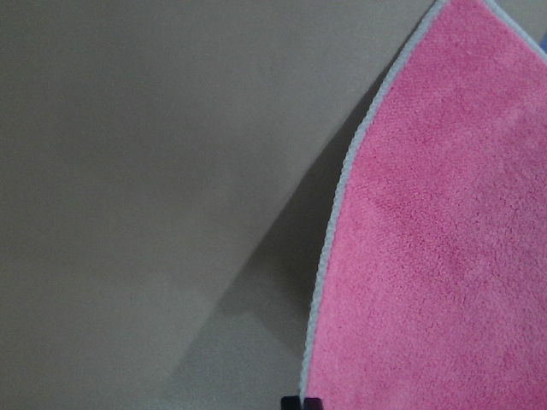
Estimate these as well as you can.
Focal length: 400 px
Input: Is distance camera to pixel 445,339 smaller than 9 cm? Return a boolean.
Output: false
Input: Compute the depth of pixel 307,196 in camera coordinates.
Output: 21.5 cm
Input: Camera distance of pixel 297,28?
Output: 20.2 cm
